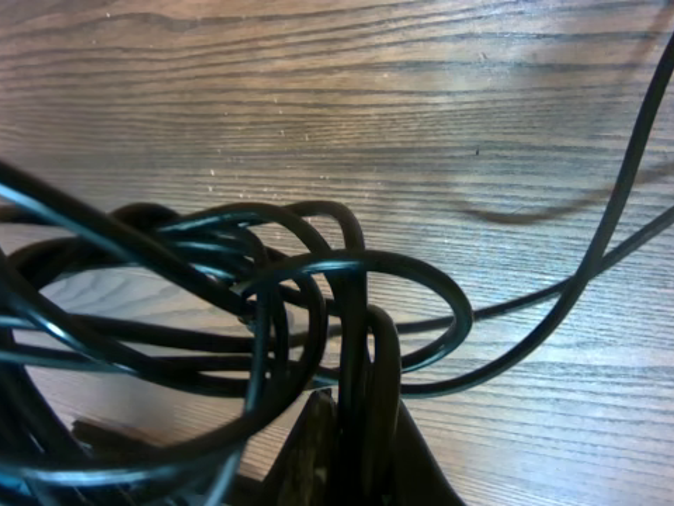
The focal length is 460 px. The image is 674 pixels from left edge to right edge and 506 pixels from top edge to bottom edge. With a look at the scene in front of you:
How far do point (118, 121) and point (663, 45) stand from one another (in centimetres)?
25.9

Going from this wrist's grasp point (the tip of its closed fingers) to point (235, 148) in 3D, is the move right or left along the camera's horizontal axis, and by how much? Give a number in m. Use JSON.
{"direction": "left", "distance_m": 0.058}

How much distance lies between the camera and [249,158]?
0.768 feet

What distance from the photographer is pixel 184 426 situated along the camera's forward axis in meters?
0.418

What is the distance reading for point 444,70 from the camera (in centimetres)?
17.1

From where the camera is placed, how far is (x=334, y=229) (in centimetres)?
23.4

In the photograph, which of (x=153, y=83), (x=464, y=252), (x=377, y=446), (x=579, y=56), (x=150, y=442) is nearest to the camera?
(x=377, y=446)

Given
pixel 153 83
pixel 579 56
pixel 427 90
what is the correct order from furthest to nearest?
pixel 153 83
pixel 427 90
pixel 579 56

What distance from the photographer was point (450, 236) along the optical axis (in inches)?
8.08

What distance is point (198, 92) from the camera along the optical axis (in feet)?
0.747

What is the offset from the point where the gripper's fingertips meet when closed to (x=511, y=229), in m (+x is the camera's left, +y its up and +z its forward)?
(-0.068, 0.044, 0.096)

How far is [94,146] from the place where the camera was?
281 millimetres

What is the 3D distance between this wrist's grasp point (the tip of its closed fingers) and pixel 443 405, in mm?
184

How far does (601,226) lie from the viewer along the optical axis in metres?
0.170

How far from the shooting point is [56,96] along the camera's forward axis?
0.274 metres

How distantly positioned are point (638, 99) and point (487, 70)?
52mm

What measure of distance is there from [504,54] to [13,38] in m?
0.267

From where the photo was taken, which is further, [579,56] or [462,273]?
[462,273]

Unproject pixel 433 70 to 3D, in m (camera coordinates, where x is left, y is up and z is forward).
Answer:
(-0.037, 0.070, 0.173)

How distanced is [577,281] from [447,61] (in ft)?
0.341

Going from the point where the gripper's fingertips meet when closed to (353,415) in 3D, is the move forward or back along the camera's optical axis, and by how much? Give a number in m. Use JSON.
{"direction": "back", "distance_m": 0.017}

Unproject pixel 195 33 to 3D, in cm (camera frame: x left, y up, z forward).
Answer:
(6.4, 10.0, 21.2)

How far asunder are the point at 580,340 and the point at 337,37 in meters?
0.171

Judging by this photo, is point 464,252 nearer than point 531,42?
No

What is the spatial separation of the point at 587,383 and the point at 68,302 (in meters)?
0.392

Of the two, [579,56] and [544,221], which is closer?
[579,56]

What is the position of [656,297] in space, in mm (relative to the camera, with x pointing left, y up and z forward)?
(-131, -18, 176)
